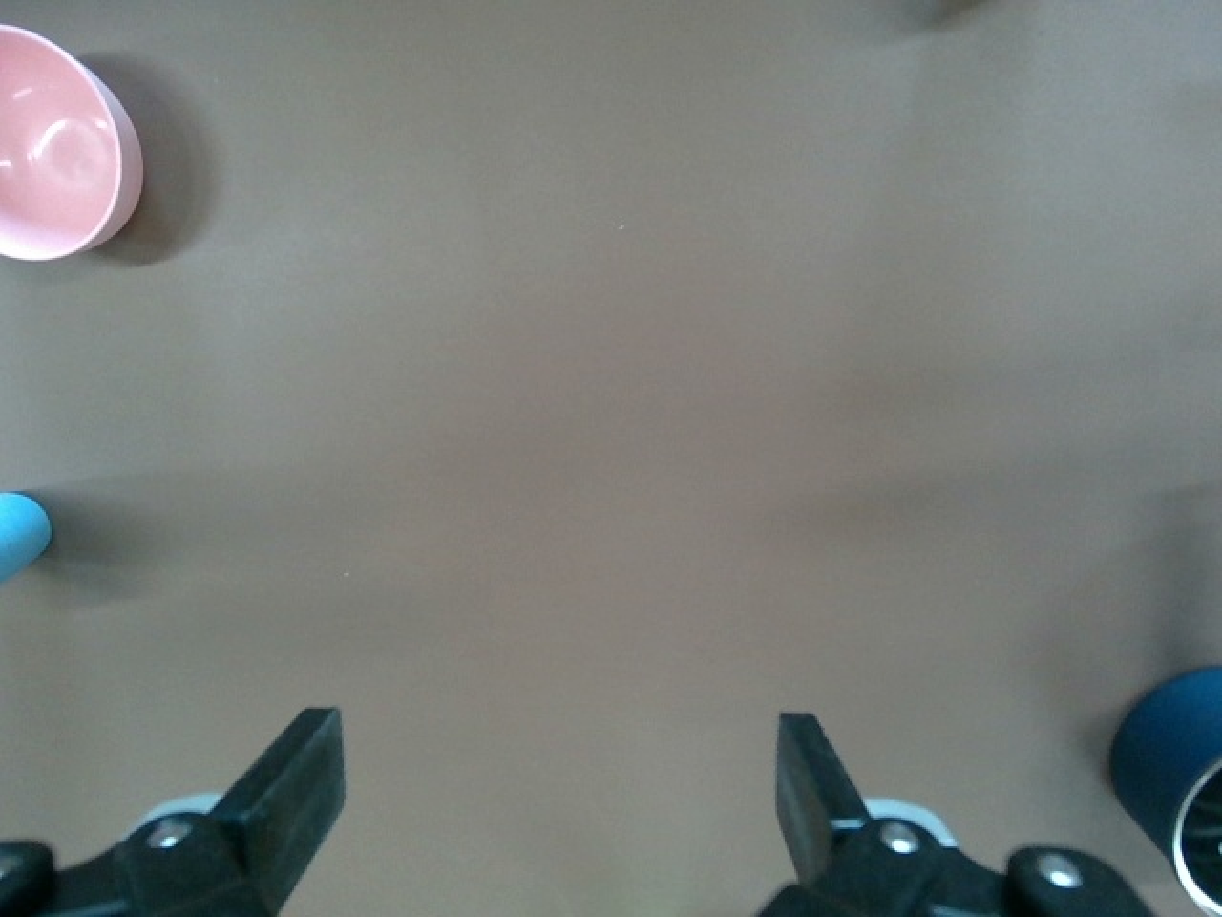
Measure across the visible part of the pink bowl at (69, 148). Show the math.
Real size ~ 12.0 cm
Opposite edges: (71, 56), (71, 253)
Size in pixels = 253 - 56 = 197 px
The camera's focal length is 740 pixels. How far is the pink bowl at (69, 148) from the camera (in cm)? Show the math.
Distance from the camera = focal length * real size / size in pixels = 740 * 12.0 / 197 = 45.1 cm
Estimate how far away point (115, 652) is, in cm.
60.0
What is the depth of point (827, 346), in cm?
51.4
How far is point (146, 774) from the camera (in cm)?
62.9
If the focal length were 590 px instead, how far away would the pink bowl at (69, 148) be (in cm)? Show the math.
Distance from the camera = focal length * real size / size in pixels = 590 * 12.0 / 197 = 35.9 cm
